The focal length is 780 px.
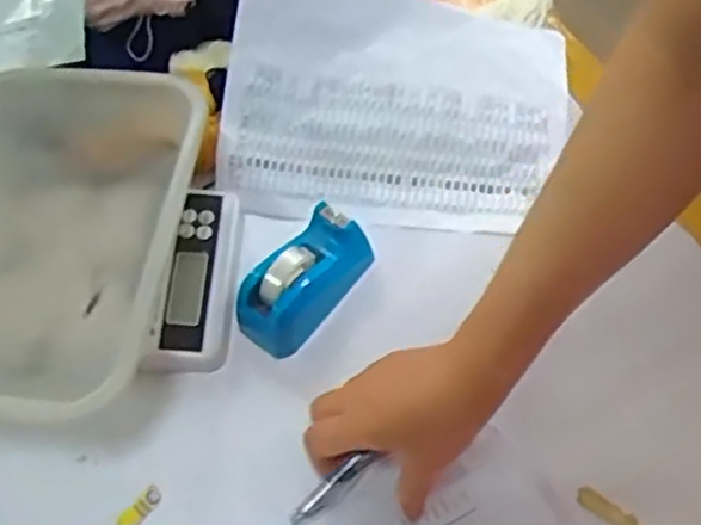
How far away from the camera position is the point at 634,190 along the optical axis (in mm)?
409

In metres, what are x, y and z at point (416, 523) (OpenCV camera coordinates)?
(0.044, 0.176, 0.528)

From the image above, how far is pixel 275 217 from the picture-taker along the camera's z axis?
66.0 centimetres

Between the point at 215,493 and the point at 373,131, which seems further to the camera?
the point at 373,131

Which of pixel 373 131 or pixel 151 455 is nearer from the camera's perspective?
pixel 151 455

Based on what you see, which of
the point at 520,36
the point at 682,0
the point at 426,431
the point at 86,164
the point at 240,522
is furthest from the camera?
the point at 520,36

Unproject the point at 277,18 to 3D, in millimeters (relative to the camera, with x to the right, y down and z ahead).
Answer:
(-62, -208, 661)

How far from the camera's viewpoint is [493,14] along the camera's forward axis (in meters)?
0.736

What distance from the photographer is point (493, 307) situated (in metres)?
0.459

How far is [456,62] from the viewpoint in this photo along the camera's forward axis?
27.26 inches

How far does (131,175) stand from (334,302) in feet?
0.687

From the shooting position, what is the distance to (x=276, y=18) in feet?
2.168

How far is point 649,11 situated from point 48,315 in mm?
453

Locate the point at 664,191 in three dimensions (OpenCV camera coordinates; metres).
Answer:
(0.163, -0.037, 0.411)

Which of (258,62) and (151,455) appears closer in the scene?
(151,455)

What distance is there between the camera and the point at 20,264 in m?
0.609

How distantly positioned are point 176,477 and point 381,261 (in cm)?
23.2

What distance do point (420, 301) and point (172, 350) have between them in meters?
0.200

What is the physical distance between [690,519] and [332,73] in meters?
0.440

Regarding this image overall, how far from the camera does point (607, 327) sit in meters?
0.606

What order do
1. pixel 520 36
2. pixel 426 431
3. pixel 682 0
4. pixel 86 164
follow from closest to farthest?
1. pixel 682 0
2. pixel 426 431
3. pixel 86 164
4. pixel 520 36

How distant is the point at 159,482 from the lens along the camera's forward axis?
22.60 inches
